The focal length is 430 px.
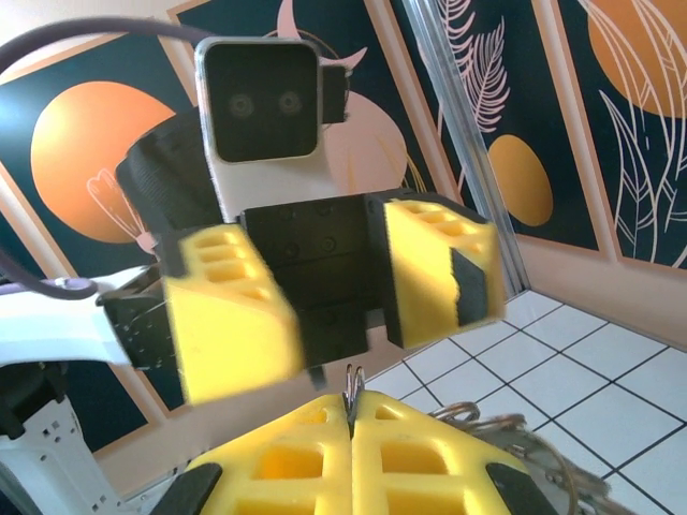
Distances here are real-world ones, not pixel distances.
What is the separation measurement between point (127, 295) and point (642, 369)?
0.627 meters

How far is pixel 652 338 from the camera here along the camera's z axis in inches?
23.88

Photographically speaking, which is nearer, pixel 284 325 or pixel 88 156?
pixel 284 325

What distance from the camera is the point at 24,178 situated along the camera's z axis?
26.42 inches

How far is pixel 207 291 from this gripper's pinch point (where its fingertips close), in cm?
4.4

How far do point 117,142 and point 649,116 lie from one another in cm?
75.5

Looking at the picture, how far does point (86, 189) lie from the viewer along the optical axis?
2.285 ft

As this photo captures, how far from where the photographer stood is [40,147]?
668 millimetres

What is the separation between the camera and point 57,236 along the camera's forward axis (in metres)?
0.700

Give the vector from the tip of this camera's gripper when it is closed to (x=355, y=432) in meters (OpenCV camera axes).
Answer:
(0.000, -0.005, -0.021)

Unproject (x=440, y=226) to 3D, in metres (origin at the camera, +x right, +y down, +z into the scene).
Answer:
(0.032, -0.011, 0.139)

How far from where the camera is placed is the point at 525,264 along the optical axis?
34.72 inches

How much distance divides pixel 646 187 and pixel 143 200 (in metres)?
0.577

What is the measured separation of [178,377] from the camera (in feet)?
2.606

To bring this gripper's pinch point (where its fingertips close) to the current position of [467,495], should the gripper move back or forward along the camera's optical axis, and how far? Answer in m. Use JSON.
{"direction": "back", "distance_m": 0.036}

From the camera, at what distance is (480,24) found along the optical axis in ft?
2.181

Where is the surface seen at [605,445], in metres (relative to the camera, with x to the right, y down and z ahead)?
(0.307, 0.215, 0.490)

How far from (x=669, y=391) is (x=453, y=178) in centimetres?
50.1

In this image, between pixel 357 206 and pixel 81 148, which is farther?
pixel 81 148

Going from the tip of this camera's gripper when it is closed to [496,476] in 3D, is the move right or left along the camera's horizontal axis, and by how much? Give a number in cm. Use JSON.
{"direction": "right", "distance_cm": 1.9}

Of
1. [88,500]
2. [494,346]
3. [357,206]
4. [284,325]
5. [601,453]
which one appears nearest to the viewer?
[284,325]

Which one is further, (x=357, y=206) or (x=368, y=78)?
(x=368, y=78)

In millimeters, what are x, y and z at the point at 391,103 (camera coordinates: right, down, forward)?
(90, -297, 793)

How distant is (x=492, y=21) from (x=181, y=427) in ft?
2.923

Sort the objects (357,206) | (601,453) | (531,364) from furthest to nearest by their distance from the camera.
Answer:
(531,364) → (601,453) → (357,206)

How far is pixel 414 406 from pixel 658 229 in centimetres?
43.1

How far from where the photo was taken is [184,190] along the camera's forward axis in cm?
22.5
